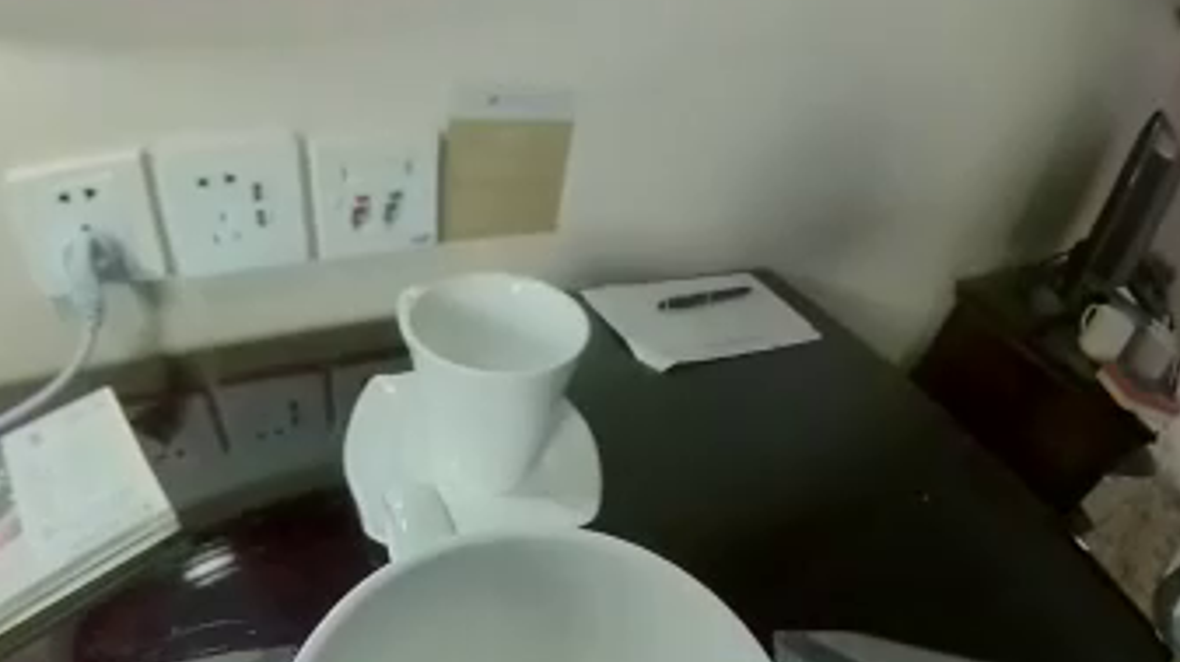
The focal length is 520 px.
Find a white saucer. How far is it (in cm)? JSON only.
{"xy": [383, 457], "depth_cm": 28.0}
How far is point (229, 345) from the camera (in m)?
0.358
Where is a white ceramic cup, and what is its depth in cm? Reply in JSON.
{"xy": [498, 345], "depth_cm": 27.6}
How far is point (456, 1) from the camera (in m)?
0.290
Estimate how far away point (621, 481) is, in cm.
30.7
